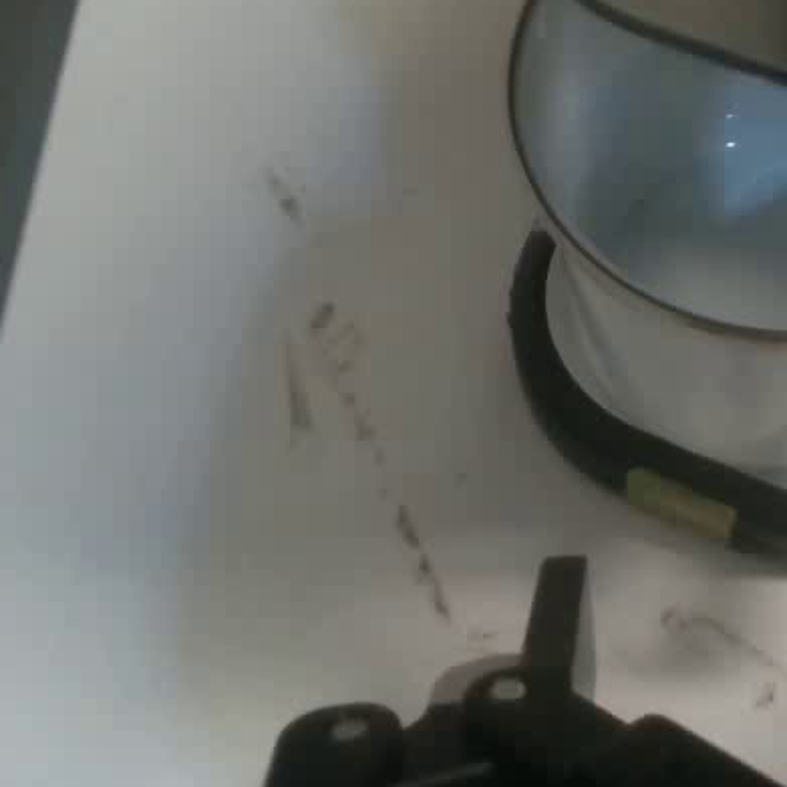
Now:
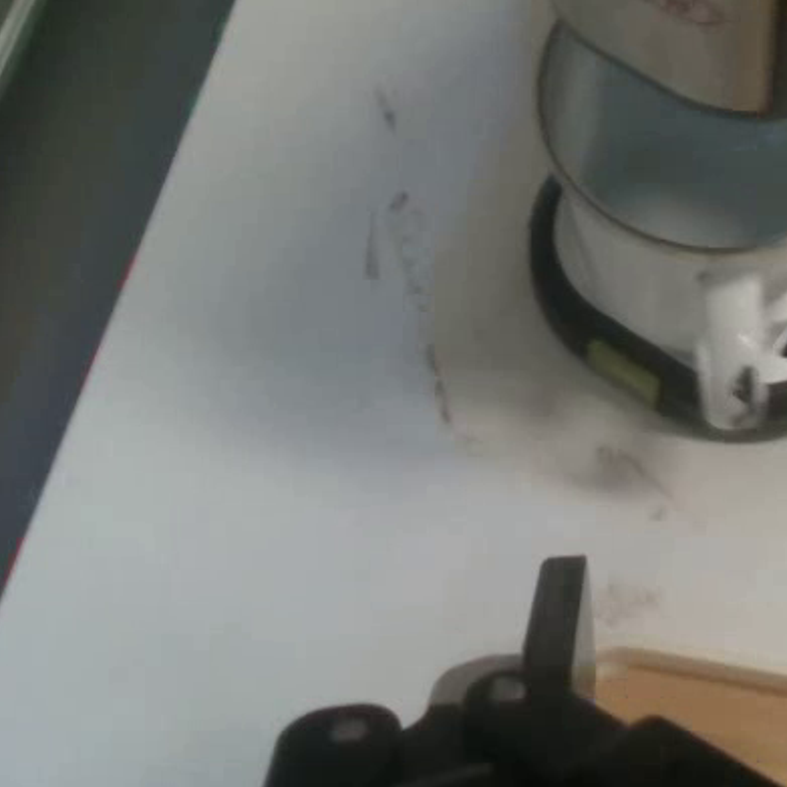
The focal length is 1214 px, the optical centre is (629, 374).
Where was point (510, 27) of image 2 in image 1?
[432, 60]
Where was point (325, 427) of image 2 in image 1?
[270, 655]
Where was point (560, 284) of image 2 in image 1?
[569, 396]
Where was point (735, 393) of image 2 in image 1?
out of view
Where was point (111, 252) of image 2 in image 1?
out of view
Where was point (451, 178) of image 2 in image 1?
[389, 272]
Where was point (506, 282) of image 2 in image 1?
[489, 402]
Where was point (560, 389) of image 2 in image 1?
[592, 538]
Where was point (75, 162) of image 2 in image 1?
out of view
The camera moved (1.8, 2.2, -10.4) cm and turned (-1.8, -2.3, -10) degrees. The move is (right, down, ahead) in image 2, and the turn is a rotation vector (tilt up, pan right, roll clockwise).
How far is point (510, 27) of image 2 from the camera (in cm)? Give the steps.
In image 1: (432, 60)
Lens distortion: small
Corrected for the turn = (432, 60) rotated by (1.8, 2.3, 10) degrees = (541, -5)
Shift in y = -5 − 27 = -32 px
Pixels from centre = -5 − 374 = -379 px
Depth = (focal length × move down − pixels from centre × move ahead) ÷ shift = (1214 × 2.2 − (-379) × (-10.4)) ÷ (-32) = (2670.8 − 3941.6) ÷ (-32) = -1270.8 ÷ (-32) = 39.7 cm
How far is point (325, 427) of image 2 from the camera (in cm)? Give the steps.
In image 1: (270, 655)
Lens distortion: small
Corrected for the turn = (270, 655) rotated by (1.8, 2.3, 10) degrees = (285, 551)
Shift in y = 551 − 427 = 124 px
Pixels from centre = 551 − 374 = 177 px
Depth = (focal length × move down − pixels from centre × move ahead) ÷ shift = (1214 × 2.2 − 177 × (-10.4)) ÷ 124 = (2670.8 − (-1840.8)) ÷ 124 = 4511.6 ÷ 124 = 36.4 cm
